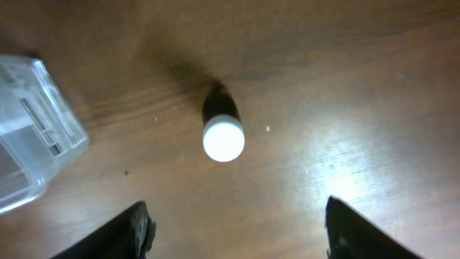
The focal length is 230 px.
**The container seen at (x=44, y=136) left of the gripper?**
Yes.

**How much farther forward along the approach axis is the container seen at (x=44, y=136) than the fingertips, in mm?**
119 mm.

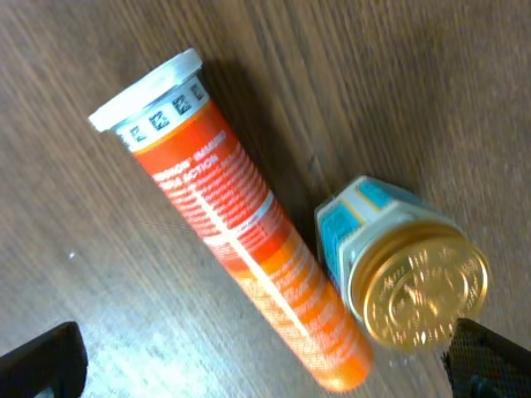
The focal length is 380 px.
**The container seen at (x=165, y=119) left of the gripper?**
Yes.

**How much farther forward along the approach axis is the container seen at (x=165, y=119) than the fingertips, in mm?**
27 mm.

